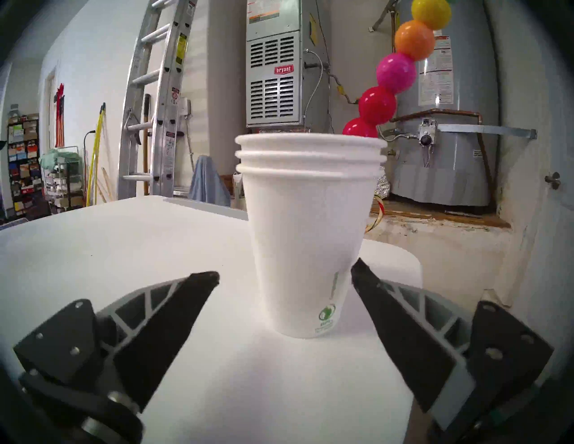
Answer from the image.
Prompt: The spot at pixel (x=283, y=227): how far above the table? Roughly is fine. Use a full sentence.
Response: The spot at pixel (x=283, y=227) is 8 cm above the table.

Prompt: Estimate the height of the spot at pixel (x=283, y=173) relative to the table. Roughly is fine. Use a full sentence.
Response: Measured up from the table, the spot at pixel (x=283, y=173) is at 11 cm.

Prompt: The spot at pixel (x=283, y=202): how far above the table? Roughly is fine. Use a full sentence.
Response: Relative to the table, the height of the spot at pixel (x=283, y=202) is 9 cm.

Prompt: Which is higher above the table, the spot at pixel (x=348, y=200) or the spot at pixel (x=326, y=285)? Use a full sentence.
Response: Of the spot at pixel (x=348, y=200) and the spot at pixel (x=326, y=285), the spot at pixel (x=348, y=200) is higher.

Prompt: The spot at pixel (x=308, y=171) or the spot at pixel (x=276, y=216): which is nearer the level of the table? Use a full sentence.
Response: The one that's lower is the spot at pixel (x=276, y=216).

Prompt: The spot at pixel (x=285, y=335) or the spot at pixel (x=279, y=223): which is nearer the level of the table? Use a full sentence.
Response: Of the spot at pixel (x=285, y=335) and the spot at pixel (x=279, y=223), the spot at pixel (x=285, y=335) is lower.

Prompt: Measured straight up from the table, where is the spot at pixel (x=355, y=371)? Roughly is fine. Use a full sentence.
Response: Relative to the table, the height of the spot at pixel (x=355, y=371) is 0 cm.

